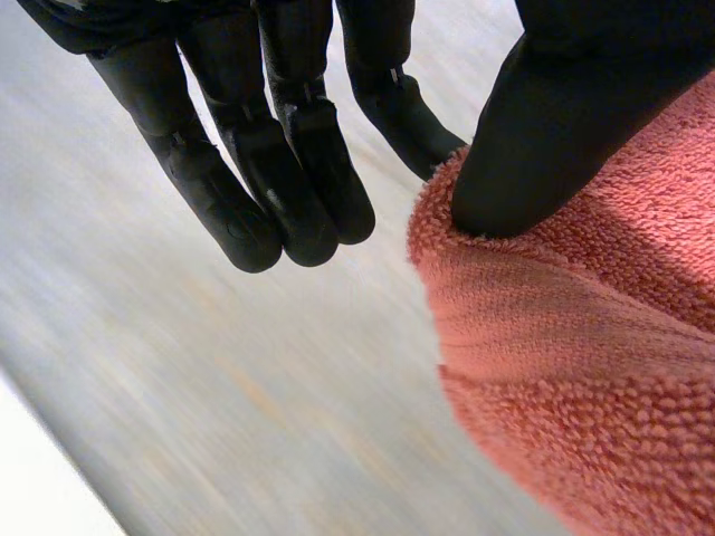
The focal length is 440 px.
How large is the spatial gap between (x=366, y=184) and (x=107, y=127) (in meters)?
0.436

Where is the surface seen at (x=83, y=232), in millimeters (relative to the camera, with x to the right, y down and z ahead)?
(-417, -59, 660)

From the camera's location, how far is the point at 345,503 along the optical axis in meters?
0.512

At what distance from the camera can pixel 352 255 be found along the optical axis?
1.964ft

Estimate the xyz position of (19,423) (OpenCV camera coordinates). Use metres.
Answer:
(-0.452, 0.203, 0.579)

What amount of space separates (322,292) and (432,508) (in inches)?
11.52

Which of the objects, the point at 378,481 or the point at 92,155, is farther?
the point at 92,155

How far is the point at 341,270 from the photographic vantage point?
0.595 meters

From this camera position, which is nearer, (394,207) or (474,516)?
(474,516)

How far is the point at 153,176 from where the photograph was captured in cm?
67.4

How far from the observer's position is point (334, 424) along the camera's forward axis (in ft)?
1.771

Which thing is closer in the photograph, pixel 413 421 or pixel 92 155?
pixel 413 421

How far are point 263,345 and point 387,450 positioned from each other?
20.6 cm

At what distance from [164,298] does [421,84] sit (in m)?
0.487

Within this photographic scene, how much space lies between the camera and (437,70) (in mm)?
654

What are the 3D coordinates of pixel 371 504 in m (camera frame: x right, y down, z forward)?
(0.015, 0.271, 0.508)

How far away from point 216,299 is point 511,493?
17.35 inches

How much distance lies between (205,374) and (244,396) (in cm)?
6.3

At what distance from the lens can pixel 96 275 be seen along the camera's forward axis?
638mm

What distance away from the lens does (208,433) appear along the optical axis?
1.814ft

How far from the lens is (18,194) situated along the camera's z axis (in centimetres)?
68.4
